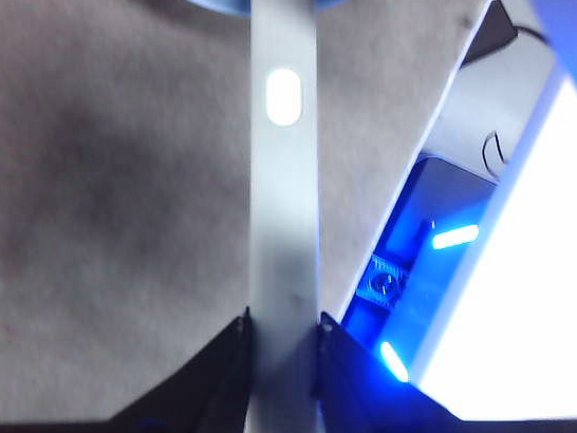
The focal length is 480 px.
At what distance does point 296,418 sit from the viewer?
4.51 inches

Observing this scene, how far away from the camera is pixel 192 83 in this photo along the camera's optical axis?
24.8cm

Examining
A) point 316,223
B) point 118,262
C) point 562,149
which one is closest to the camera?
point 316,223

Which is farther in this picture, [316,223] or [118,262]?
[118,262]

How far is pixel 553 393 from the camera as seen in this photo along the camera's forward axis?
0.837ft

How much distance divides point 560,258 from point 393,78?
0.130m

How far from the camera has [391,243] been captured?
0.894 m

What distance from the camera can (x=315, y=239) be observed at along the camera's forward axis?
0.391ft

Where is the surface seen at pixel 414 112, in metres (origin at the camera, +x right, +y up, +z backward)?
(0.065, 0.054, -0.252)

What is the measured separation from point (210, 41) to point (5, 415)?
0.702ft

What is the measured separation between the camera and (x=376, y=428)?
76mm

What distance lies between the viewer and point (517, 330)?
0.255 metres

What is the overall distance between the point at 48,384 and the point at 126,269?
0.068 metres

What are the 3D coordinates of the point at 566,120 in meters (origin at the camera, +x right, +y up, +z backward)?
(0.149, 0.051, -0.262)

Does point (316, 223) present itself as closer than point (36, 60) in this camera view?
Yes

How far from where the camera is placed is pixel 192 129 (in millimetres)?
247

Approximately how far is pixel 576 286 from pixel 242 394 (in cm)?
21.9
